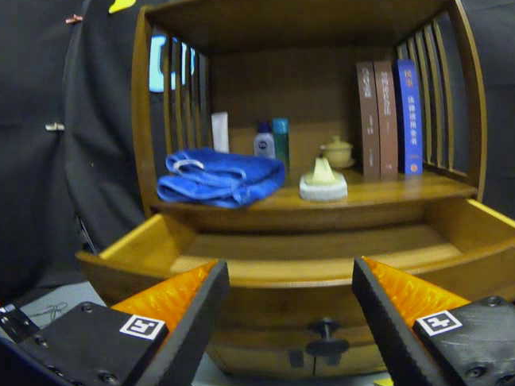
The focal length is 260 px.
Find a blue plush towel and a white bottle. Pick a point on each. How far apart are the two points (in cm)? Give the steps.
Blue plush towel: pixel (226, 180), depth: about 38.1 cm
White bottle: pixel (265, 138), depth: about 64.0 cm
Difference across the image: about 10.0 cm
Depth difference = 64.0 - 38.1 = 25.9 cm
Distance = sqrt(difference across the image^2 + depth difference^2) = sqrt(10.0^2 + 25.9^2) = 27.8 cm
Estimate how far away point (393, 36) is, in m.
0.533
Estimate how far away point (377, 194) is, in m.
0.380
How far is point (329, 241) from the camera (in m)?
0.458
